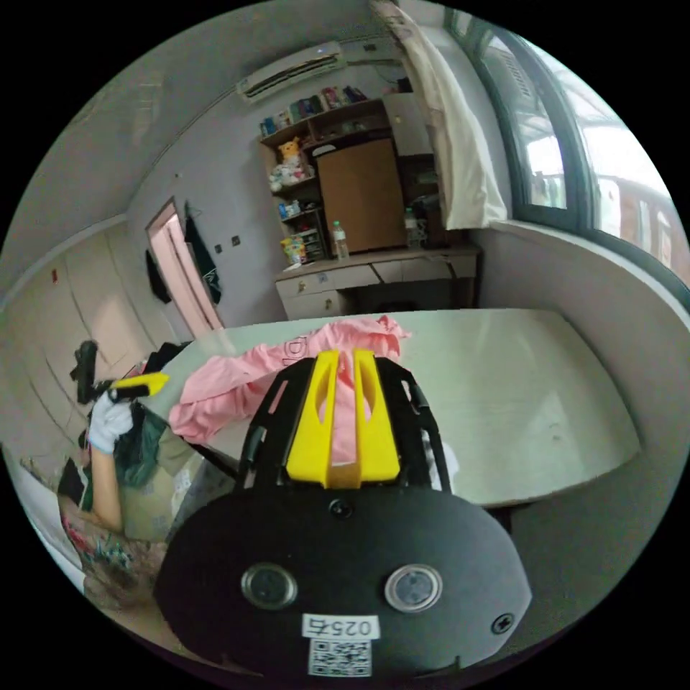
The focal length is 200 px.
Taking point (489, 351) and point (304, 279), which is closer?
point (489, 351)

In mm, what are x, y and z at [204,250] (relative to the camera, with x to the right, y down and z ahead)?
(-1709, -1211, 1868)

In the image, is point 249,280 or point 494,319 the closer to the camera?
point 494,319

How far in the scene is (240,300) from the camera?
217.2 centimetres

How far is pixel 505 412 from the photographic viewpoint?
251mm

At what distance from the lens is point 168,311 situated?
2.574m

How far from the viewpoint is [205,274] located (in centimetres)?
199.7

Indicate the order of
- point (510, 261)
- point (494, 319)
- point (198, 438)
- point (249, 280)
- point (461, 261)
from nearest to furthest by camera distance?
point (198, 438)
point (494, 319)
point (510, 261)
point (461, 261)
point (249, 280)

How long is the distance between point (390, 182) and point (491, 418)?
1.416 meters

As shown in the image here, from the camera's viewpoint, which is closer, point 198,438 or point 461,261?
point 198,438

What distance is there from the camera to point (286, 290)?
1.408 meters

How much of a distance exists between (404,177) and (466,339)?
1.430 m

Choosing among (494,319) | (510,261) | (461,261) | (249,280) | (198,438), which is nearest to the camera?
(198,438)

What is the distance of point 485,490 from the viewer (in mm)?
181

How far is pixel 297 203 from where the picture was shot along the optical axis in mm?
1358

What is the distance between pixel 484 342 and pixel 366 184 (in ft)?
4.203

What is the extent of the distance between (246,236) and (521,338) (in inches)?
88.84

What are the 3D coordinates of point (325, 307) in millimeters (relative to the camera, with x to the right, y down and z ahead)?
(-164, -328, 1433)

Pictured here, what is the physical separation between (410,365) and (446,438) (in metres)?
0.169

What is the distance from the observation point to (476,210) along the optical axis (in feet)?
2.371

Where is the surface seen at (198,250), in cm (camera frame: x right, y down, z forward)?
(-177.7, -121.1, 183.7)

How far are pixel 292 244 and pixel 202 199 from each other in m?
1.408

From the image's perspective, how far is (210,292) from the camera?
6.979 ft
